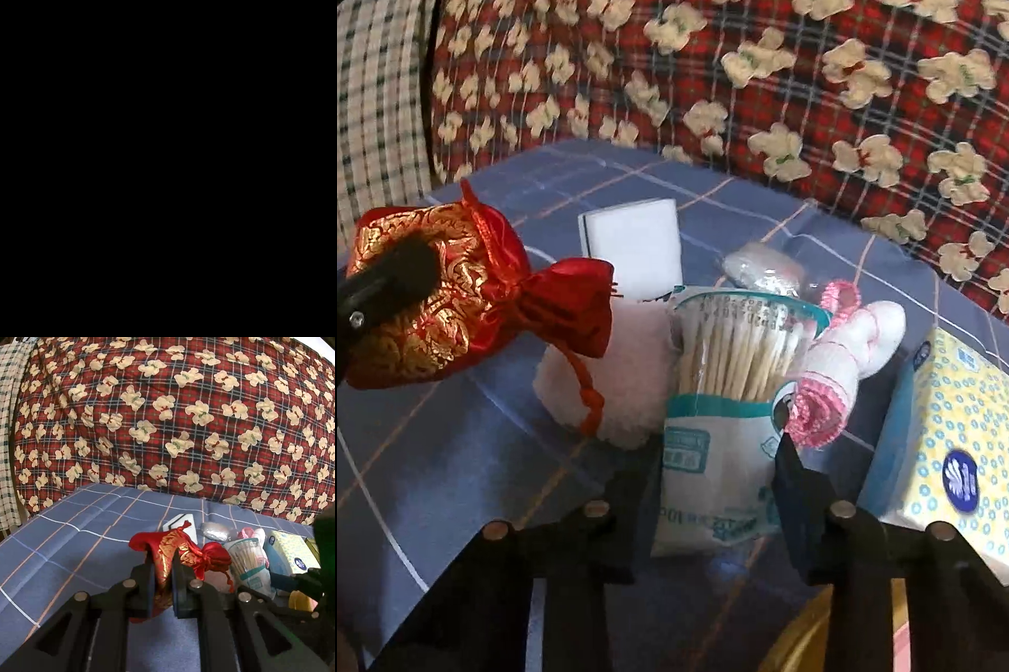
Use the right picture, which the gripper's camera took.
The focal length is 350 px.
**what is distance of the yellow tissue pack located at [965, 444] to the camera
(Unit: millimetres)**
Maybe 101 millimetres.

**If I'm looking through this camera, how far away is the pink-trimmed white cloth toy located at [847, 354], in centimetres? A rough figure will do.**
15 centimetres from the camera.

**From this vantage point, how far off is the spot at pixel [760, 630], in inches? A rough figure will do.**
Depth: 4 inches.

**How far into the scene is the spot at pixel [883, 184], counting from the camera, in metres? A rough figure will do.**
Somewhere near 0.29 metres.

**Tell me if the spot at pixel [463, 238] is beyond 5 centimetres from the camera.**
yes

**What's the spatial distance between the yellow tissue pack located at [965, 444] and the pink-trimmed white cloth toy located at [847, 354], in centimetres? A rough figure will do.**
About 7 centimetres, straight-line.

